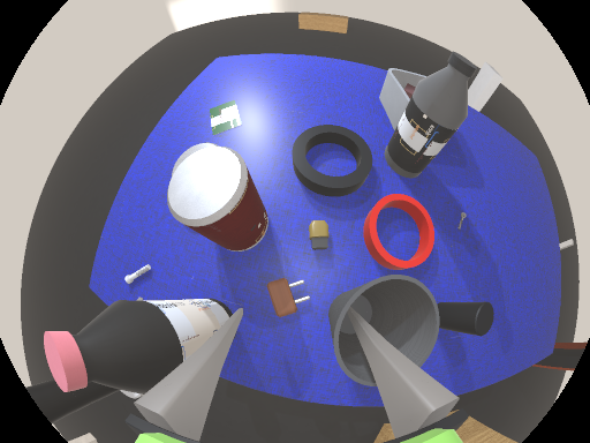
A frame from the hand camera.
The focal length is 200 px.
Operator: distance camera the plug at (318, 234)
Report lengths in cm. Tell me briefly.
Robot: About 22 cm from the camera.
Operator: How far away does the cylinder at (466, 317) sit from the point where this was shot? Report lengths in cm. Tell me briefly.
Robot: Depth: 13 cm.
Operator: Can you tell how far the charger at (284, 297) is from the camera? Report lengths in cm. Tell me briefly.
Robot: Close to 20 cm.
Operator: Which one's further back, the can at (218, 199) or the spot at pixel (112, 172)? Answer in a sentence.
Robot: My answer is the spot at pixel (112, 172).
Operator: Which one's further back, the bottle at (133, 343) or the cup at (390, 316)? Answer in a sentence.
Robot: I'd go with the cup.
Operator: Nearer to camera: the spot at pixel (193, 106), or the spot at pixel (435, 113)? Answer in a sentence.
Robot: The spot at pixel (435, 113) is the nearer one.
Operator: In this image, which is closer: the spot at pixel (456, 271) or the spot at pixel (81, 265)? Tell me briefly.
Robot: Closer: the spot at pixel (456, 271)
